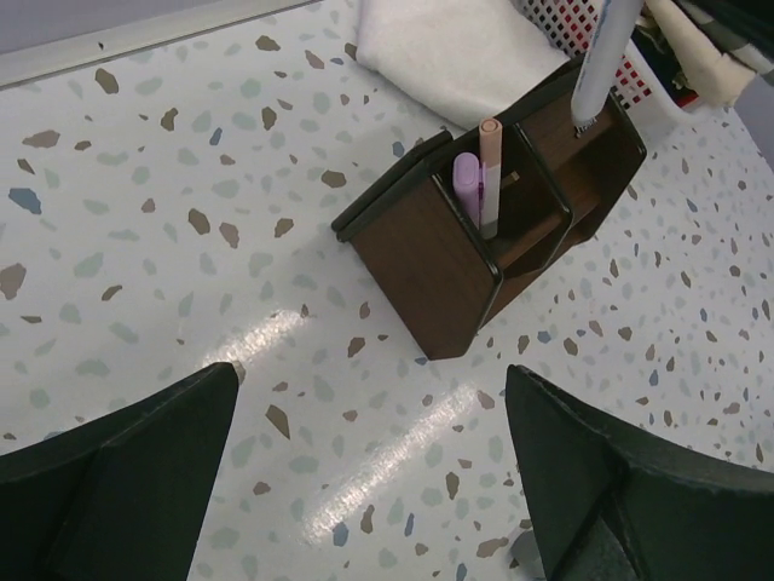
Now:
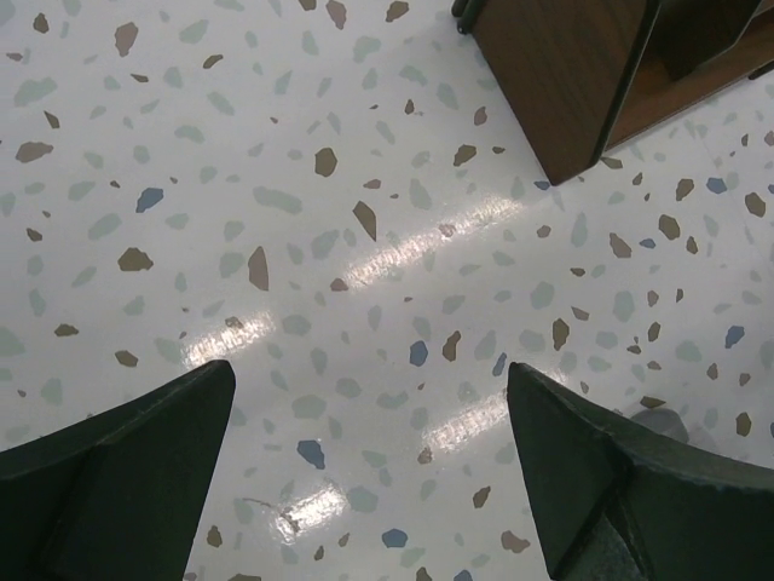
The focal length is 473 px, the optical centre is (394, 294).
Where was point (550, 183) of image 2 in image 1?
[428, 358]
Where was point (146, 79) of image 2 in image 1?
[40, 319]
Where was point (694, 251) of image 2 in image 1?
hidden
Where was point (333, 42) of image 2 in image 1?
[229, 261]
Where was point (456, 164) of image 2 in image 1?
[350, 355]
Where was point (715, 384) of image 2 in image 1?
hidden
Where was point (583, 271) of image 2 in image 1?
[462, 427]
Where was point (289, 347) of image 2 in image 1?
[219, 562]
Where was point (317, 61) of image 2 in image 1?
[216, 280]
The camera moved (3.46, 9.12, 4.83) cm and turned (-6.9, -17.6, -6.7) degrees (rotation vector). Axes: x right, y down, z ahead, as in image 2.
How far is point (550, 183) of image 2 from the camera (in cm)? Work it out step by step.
Same point in image 1: (428, 358)
Lens distortion: small
Without the rotation = (428, 358) rotated by (6.9, 17.6, 6.7) degrees = (576, 315)
Shift in y = 315 - 183 = 132 px
Pixels from centre = 315 - 294 = 21 px
Depth = (focal length × move down - pixels from centre × move ahead) / shift = (473 × 9.12 - 21 × 4.83) / 132 = (4313.76 - 101.43) / 132 = 4212.33 / 132 = 31.9 cm
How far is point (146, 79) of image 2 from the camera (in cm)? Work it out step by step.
Same point in image 1: (40, 319)
Lens distortion: small
Without the rotation = (40, 319) rotated by (6.9, 17.6, 6.7) degrees = (231, 235)
Shift in y = 235 - 79 = 156 px
Pixels from centre = 235 - 294 = -59 px
Depth = (focal length × move down - pixels from centre × move ahead) / shift = (473 × 9.12 - (-59) × 4.83) / 156 = (4313.76 - (-284.97)) / 156 = 4598.73 / 156 = 29.5 cm
